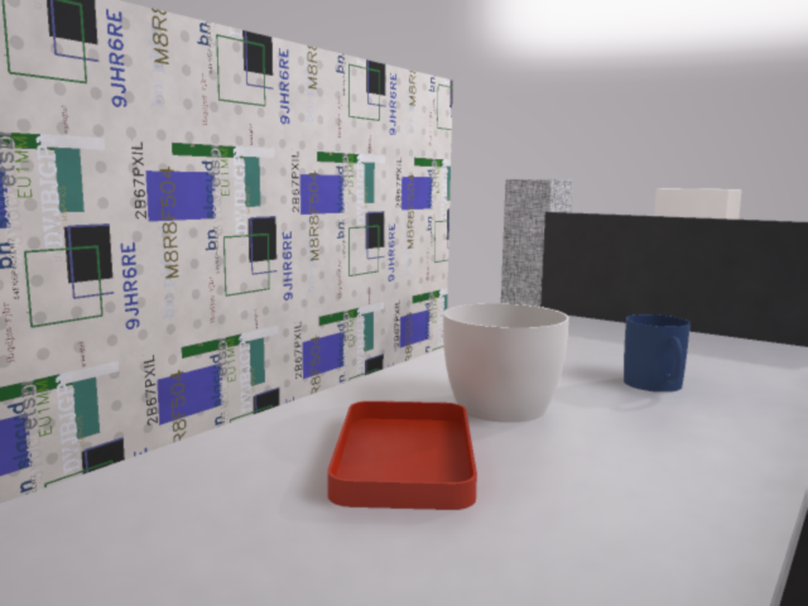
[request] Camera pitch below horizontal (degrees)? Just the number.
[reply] 10
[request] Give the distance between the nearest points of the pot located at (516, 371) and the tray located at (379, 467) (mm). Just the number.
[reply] 22
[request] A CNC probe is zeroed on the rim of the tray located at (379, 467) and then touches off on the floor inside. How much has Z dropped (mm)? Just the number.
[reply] 22
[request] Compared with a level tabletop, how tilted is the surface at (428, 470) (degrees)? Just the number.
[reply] 0
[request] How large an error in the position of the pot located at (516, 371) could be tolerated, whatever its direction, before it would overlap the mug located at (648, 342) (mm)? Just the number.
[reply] 144
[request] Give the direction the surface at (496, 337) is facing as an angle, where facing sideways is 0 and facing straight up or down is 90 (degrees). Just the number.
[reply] 1
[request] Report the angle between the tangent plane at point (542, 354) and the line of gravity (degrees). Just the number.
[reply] 4
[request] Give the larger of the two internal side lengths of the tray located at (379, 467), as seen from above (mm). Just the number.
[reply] 220
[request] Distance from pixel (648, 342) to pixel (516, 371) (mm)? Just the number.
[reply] 262
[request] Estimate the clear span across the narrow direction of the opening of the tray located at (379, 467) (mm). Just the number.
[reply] 133
